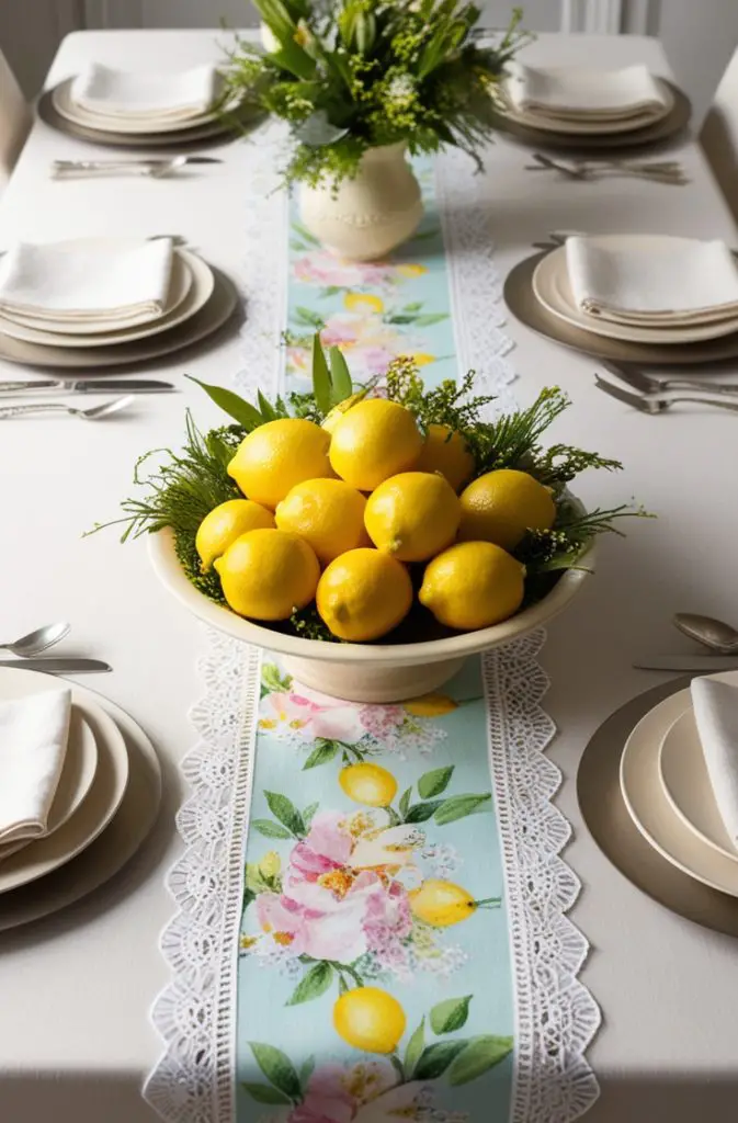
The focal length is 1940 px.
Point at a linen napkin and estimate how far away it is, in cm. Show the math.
Pixel: (586, 92)
Edge pixels: (504, 87), (669, 99)
Size in pixels = sqrt((669 - 504)^2 + (99 - 87)^2) = 165 px
Actual size: about 22.6 cm
Distance = focal length * actual size / size in pixels = 1940 * 22.6 / 165 = 265.7 cm
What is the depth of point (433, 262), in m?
2.347
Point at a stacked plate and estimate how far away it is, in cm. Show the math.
Pixel: (590, 105)
Edge pixels: (504, 103), (689, 110)
Size in pixels = sqrt((689 - 504)^2 + (110 - 103)^2) = 185 px
Actual size: about 25.1 cm
Distance = focal length * actual size / size in pixels = 1940 * 25.1 / 185 = 263.2 cm
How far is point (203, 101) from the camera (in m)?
2.609
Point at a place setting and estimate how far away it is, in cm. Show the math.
Pixel: (145, 108)
Edge pixels: (37, 108), (252, 110)
Size in pixels = sqrt((252 - 37)^2 + (110 - 108)^2) = 215 px
Actual size: about 29.2 cm
Distance = focal length * actual size / size in pixels = 1940 * 29.2 / 215 = 263.5 cm
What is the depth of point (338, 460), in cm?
171.7
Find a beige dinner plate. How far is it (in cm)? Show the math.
Pixel: (602, 137)
Edge pixels: (506, 135), (688, 122)
Size in pixels = sqrt((688 - 506)^2 + (135 - 122)^2) = 182 px
Actual size: about 24.7 cm
Distance = focal length * actual size / size in pixels = 1940 * 24.7 / 182 = 263.3 cm
